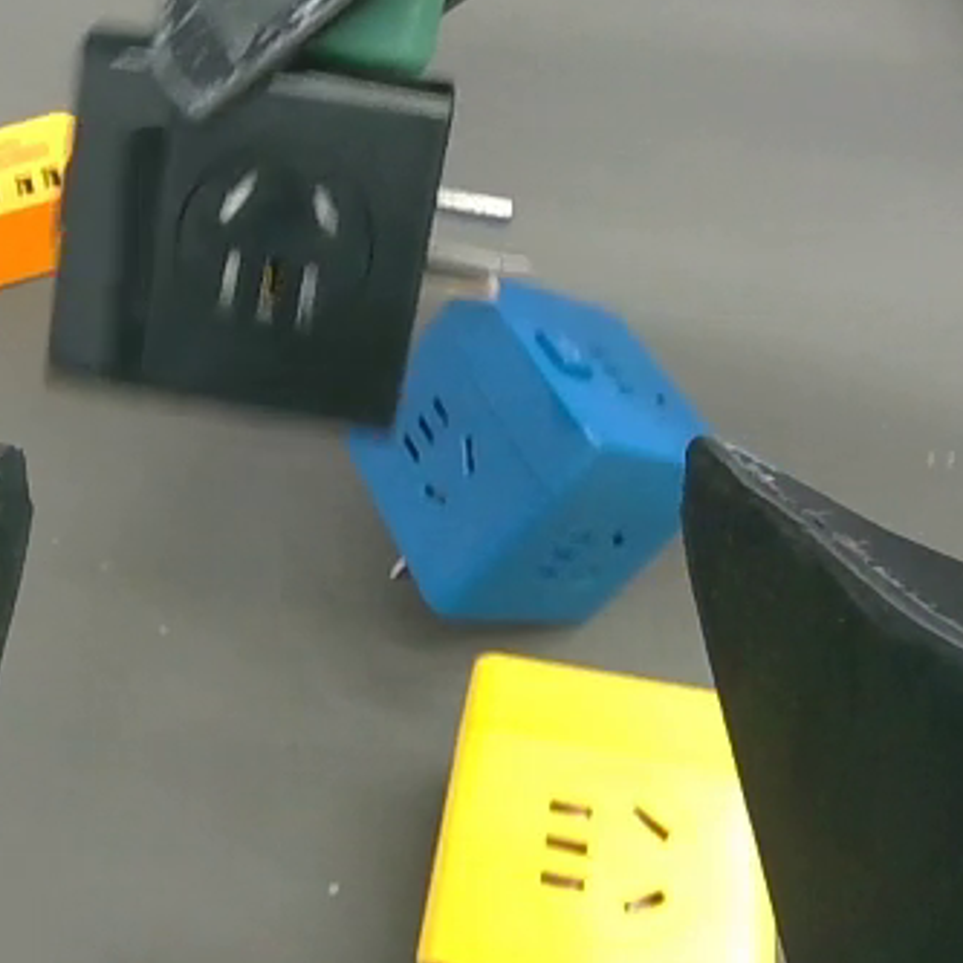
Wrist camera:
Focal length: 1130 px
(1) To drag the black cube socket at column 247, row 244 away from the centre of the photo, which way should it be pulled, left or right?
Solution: Left
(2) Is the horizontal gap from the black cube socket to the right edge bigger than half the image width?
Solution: Yes
